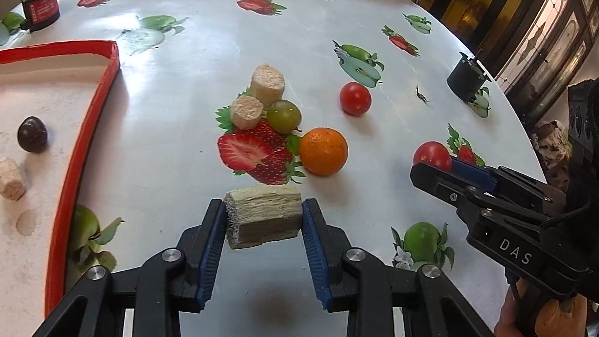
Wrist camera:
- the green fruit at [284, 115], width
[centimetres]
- 2.7 centimeters
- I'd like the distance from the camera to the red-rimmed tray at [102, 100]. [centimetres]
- 17.6 centimeters
